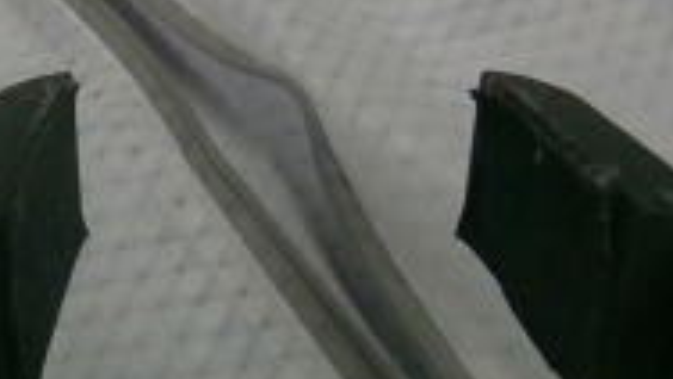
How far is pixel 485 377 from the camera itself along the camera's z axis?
149mm

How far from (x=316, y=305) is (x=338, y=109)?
0.038 meters

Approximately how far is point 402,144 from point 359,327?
0.036m

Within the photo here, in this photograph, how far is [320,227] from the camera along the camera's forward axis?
158mm

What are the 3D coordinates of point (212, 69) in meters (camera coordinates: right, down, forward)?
(-0.026, -0.026, 0.163)

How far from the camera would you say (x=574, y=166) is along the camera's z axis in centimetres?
7.8

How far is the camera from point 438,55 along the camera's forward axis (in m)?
0.169

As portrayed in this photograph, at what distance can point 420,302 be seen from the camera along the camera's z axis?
153 mm

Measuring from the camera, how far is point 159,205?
0.513 ft

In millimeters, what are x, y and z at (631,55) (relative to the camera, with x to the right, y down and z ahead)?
(61, -29, 171)

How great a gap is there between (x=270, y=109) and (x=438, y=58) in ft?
0.126

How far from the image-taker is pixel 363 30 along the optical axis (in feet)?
0.546

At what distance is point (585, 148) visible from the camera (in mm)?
80

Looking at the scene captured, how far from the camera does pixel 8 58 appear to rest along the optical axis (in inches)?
6.62

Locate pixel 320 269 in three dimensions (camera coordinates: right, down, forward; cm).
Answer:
(-0.4, 1.5, 15.6)
